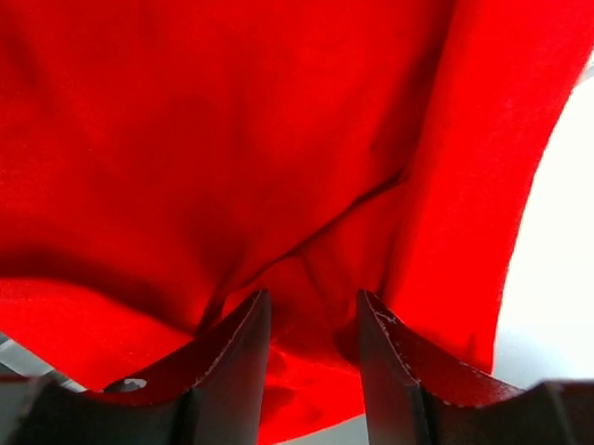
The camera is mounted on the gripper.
What depth does the camera see the point at (64, 169) at, in cm? Reply in plain English.

The camera sees the point at (64, 169) at a depth of 14.6 centimeters.

How much distance lies between the point at (64, 169) and the point at (496, 300), point to point, in cm? Reply in plain English.

A string stretched from the point at (64, 169) to the point at (496, 300) would measure 15.6 centimeters.

Does the camera see the point at (429, 275) at a greater distance than the point at (192, 442)?

Yes.

What's the distance to the point at (86, 212) from the camera position, in cm? Reply in plain English.

The point at (86, 212) has a depth from the camera of 15.3 centimeters.

does the camera sit more than 20 centimeters from the point at (392, 77)

No.

Given 29 centimeters, is the point at (496, 300) nearer the camera than that?

Yes.

Camera-to-point at (262, 297) range, in cm? Reply in plain English.

The camera sees the point at (262, 297) at a depth of 13.6 centimeters.

Please compute the straight-line distance between the point at (429, 275) and the point at (392, 77). (in cm) Reply in plain English.

The segment joining the point at (429, 275) and the point at (392, 77) has a length of 6.4 centimeters.

